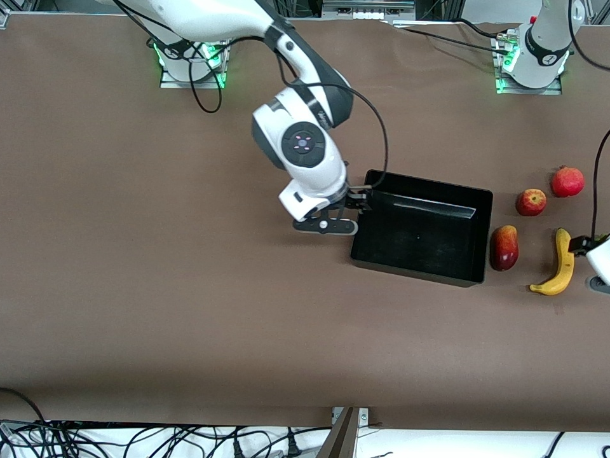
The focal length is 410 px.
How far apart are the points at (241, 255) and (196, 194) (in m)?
0.223
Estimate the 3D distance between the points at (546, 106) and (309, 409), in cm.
107.1
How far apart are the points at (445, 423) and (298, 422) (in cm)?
34.0
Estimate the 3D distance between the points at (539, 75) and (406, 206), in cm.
56.5
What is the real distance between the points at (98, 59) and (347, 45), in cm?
77.5
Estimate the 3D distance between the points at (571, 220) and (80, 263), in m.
1.307
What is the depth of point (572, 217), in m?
1.124
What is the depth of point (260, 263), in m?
1.083
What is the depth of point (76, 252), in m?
1.092
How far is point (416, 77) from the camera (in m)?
1.262
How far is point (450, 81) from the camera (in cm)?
125.9
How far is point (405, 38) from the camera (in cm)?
128.4
